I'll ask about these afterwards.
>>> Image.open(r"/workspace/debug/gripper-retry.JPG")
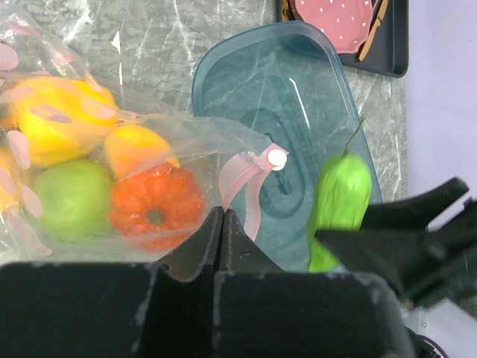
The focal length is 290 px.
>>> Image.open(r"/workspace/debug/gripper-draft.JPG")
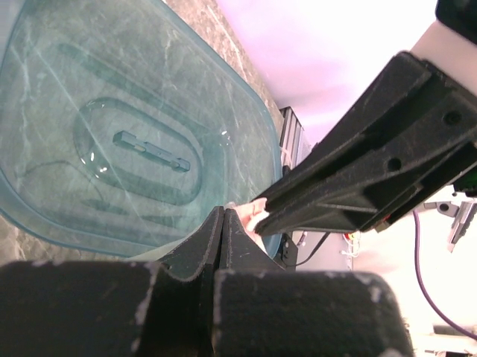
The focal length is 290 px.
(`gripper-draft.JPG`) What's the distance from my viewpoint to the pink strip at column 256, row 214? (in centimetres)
16.4
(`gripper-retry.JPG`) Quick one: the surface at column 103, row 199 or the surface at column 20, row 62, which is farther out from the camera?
surface at column 20, row 62
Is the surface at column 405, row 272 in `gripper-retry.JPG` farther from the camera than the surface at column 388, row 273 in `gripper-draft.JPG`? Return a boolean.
False
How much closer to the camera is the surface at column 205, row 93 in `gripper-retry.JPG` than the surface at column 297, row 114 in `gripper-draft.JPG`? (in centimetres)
38.0
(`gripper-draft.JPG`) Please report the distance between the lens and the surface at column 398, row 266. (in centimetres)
119.2
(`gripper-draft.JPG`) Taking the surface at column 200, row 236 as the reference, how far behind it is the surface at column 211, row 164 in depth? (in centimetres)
33.8
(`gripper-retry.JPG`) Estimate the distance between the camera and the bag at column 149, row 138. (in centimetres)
27.8
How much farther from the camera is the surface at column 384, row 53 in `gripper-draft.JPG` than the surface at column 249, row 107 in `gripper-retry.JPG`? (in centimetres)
16.3
